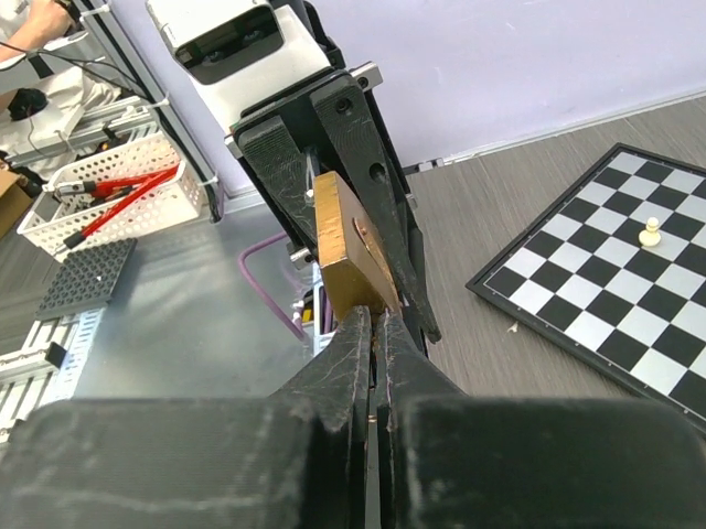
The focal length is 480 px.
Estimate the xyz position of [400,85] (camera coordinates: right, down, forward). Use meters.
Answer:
(0.075, -0.275, 0.728)

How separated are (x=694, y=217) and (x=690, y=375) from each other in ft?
0.671

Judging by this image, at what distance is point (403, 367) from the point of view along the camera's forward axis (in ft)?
0.311

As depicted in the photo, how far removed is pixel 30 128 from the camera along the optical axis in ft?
3.907

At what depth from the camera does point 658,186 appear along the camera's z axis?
1.828 feet

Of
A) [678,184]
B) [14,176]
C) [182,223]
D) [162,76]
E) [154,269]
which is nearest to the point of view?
[678,184]

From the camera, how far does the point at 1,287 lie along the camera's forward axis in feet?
7.930

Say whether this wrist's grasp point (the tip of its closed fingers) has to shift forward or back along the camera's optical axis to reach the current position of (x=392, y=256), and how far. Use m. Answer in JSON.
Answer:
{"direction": "forward", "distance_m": 0.066}

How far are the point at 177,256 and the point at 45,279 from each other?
1958 mm

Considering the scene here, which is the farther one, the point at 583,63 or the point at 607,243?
the point at 583,63

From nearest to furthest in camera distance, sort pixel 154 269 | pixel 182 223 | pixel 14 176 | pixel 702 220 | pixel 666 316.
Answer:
1. pixel 666 316
2. pixel 702 220
3. pixel 154 269
4. pixel 182 223
5. pixel 14 176

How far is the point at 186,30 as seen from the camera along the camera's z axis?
0.568ft

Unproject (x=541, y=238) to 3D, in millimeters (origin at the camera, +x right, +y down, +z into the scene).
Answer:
(226, -31, 559)

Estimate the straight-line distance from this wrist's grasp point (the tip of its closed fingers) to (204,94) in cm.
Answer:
13.5

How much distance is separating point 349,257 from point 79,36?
68.3 cm

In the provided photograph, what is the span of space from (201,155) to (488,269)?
49.2cm

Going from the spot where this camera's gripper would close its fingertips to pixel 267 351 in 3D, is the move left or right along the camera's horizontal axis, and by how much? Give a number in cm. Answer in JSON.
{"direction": "left", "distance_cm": 11.1}

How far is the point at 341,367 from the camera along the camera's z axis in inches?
3.73

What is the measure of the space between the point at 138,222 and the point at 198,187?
11.3 cm

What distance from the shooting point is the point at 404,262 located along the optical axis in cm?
21.5

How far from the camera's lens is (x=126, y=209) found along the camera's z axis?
0.794m

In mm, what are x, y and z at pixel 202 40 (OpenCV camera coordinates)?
(-55, -83, 179)

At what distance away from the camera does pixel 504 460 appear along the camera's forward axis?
0.104 feet

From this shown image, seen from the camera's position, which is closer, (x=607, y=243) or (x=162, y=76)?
(x=607, y=243)

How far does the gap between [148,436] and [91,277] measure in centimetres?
83.8

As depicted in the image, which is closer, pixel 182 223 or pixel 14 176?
pixel 182 223

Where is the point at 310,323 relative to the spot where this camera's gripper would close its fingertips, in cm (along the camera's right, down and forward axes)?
(-5.9, 5.6, 44.8)
